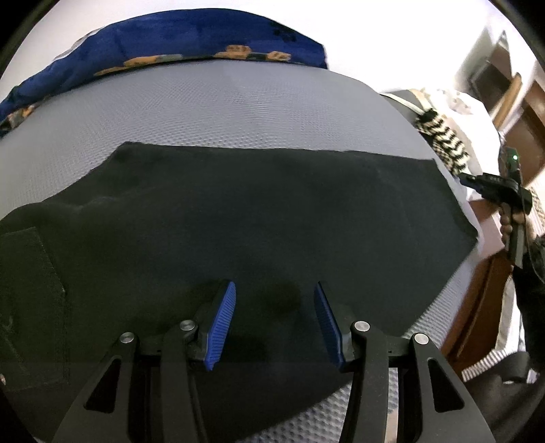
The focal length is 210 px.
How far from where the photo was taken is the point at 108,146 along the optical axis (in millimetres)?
152

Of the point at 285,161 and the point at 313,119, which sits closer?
the point at 285,161

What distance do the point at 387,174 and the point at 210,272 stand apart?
245mm

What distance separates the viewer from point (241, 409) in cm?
8.7

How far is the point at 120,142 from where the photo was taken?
158 millimetres

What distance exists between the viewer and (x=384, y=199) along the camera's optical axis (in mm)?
209

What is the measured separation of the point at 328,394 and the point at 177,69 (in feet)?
1.509

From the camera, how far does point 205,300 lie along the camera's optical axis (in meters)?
0.113

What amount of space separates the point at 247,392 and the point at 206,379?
0.024 meters

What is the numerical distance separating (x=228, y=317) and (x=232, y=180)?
100 millimetres

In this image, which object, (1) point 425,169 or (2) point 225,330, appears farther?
(1) point 425,169

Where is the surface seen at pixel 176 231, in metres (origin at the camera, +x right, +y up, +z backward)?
(-0.061, -0.001, -0.123)

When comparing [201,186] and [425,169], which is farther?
[425,169]

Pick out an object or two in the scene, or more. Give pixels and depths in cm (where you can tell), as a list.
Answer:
- blue patterned blanket (170,44)
- grey mattress (238,108): 22.6 cm

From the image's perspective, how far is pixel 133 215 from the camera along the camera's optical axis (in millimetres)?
118

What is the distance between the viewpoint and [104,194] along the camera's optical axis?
11.7 cm

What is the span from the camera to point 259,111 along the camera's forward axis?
233mm

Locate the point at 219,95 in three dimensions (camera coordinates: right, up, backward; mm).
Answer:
(-71, 181, -233)
